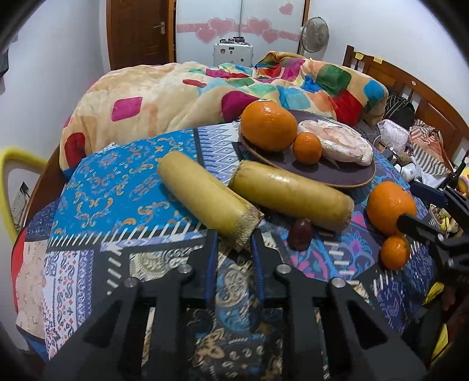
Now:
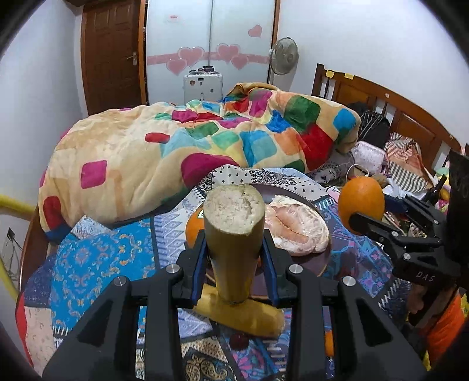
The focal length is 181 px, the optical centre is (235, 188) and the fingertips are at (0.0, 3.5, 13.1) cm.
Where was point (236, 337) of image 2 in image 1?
[298, 226]
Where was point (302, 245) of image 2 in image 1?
[351, 150]
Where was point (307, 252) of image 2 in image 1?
[355, 158]
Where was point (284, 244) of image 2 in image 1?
[335, 146]
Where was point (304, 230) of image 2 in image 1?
[350, 143]
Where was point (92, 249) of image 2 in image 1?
[122, 152]
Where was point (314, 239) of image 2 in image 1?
[361, 149]
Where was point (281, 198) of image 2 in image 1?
[324, 123]
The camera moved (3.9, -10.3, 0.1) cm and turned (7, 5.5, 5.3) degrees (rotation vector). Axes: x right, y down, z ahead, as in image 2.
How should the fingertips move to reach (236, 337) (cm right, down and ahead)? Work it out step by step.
Same point in image 1: (298, 226)
Lens distortion: too large to triangulate
Depth ~ 13.1 cm
Right of the camera ~ 0.2 cm
Down from the camera ~ 14.4 cm
Offset = (right, down, depth) - fingertips = (0.2, 14.4, 13.1) - (0.0, 3.5, 13.1) = (0.2, 10.9, 0.0) cm
Is that point where the fingertips would close? no
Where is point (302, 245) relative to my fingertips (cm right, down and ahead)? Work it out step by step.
Same point in image 1: (351, 150)
Lens distortion: too large to triangulate
Depth ~ 19.9 cm
Right of the camera ~ 8.0 cm
Down from the camera ~ 6.8 cm
Offset = (right, down, depth) - fingertips = (8.0, 6.8, 19.9) - (0.0, 3.5, 13.1) = (8.0, 3.3, 6.8) cm
Is that point where the fingertips would close? no
